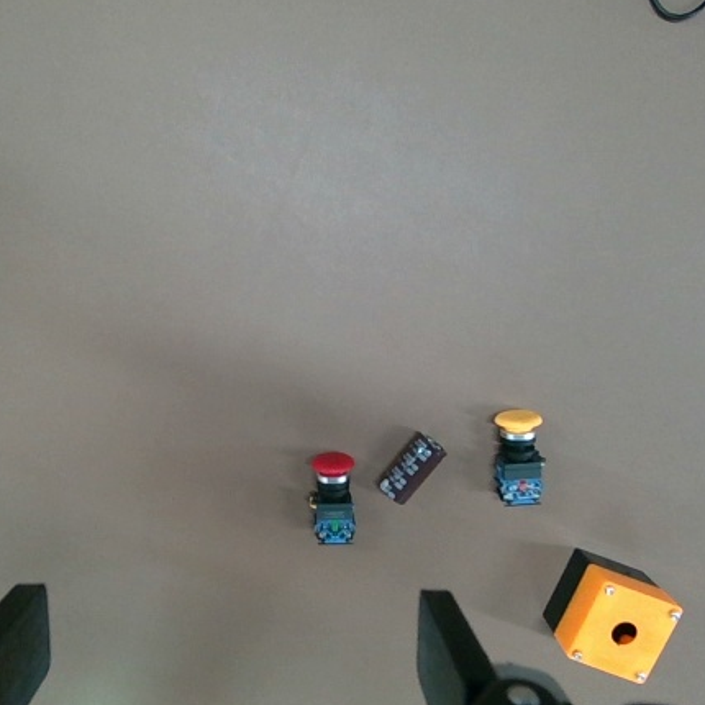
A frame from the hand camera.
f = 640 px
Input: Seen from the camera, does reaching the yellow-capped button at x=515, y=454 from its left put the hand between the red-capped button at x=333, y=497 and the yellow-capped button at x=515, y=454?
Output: Yes
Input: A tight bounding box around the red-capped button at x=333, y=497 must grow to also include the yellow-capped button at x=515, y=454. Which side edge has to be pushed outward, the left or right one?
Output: Right
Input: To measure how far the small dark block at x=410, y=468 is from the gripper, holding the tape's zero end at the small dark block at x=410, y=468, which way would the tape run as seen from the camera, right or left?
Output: Left
